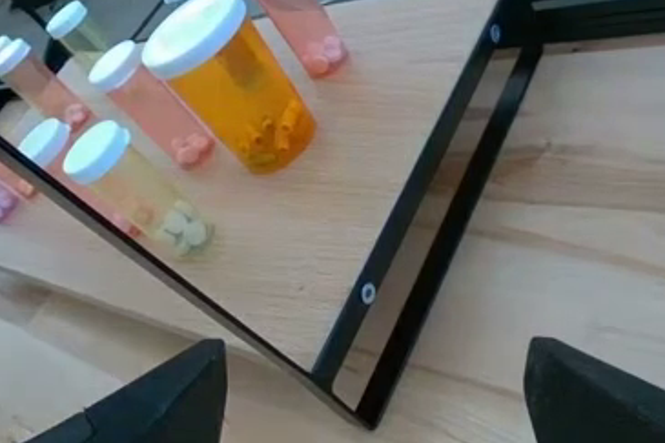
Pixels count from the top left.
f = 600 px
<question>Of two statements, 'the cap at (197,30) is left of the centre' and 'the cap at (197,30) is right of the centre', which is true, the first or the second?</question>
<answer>The first</answer>
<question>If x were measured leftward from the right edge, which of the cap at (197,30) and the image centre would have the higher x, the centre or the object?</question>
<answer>The object</answer>
